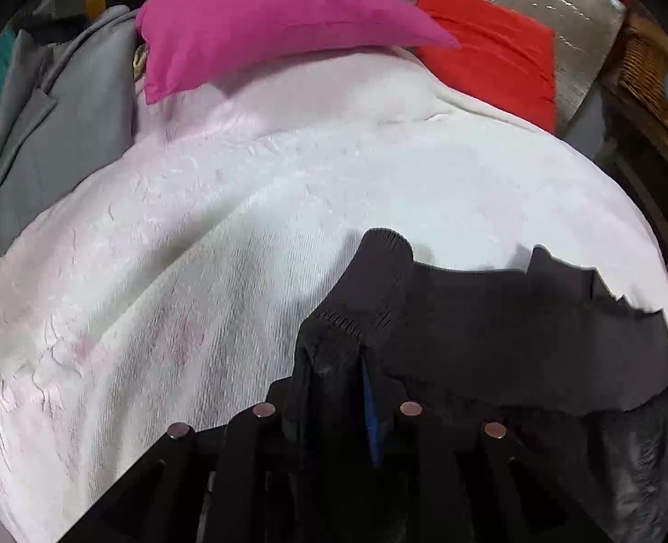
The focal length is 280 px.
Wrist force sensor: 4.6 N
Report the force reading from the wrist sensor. 4.6 N
Which is farther away in this picture, pixel column 264, row 249 or pixel column 223, row 167? Probably pixel column 223, row 167.
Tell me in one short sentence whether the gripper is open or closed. The gripper looks closed on the dark fabric.
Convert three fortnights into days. Three fortnights is 42 days.
What depth does the camera see pixel column 490, row 142 at, in mm? 323 mm, roughly.
Which is further into the scene, the white textured cover at column 241, row 228 or the dark knitted garment at column 492, row 333? The white textured cover, I'd say.
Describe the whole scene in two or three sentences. A black gripper at the bottom of the view is at a dark piece of clothing, which lies over a large white textile surface. Pink and red cushions sit along the far edge, with grey fabric at the upper left. Part of a woven basket shows at the upper right.
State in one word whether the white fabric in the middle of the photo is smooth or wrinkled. Wrinkled
